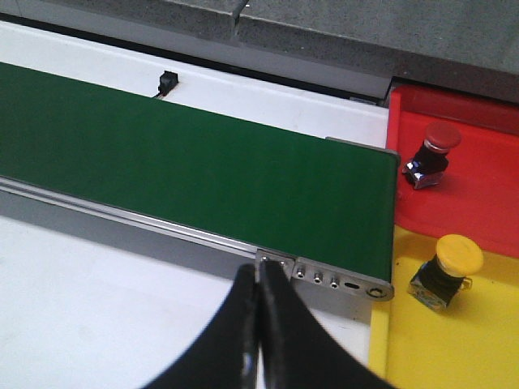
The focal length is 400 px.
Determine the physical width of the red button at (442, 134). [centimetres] 4 centimetres.
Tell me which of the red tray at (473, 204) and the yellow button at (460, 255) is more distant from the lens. The red tray.
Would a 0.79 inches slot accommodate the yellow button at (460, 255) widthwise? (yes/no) No.
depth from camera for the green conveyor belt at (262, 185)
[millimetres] 376 millimetres.
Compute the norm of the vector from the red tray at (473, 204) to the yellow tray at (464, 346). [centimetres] 18 centimetres.
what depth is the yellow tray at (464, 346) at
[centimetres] 36 centimetres.
